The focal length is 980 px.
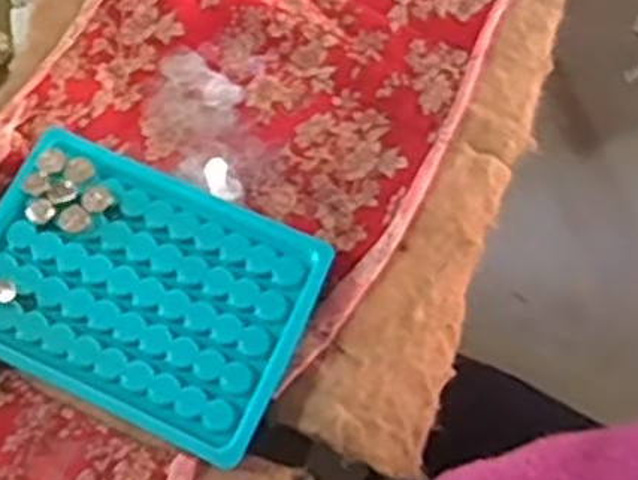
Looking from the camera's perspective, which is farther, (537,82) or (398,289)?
(537,82)

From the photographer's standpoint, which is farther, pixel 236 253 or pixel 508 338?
pixel 508 338

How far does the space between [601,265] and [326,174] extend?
2.622 ft

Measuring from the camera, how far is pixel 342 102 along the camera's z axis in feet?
1.461

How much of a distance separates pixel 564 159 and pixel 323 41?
0.828 meters

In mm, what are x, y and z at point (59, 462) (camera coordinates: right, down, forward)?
(-101, 86, 381)

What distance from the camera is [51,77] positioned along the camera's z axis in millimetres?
436

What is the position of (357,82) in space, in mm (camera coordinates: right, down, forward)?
(18, -72, 447)

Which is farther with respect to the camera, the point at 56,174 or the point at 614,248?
the point at 614,248

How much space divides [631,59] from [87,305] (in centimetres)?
105.8

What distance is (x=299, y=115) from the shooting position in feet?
1.455

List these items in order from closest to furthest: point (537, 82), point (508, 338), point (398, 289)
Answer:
point (398, 289) < point (537, 82) < point (508, 338)

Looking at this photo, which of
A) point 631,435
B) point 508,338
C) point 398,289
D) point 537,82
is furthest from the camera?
point 508,338

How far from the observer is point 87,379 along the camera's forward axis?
1.240 feet

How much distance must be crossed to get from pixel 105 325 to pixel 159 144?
90 millimetres

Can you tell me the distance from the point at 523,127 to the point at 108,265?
19.5 centimetres

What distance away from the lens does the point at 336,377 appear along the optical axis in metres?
0.395

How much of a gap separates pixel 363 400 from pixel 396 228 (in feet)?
0.242

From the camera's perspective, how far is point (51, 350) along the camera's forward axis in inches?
14.97

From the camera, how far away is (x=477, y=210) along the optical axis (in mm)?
430

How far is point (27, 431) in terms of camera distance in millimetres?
385

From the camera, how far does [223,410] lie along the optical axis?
376mm

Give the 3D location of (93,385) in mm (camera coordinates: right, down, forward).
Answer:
(-86, 55, 377)
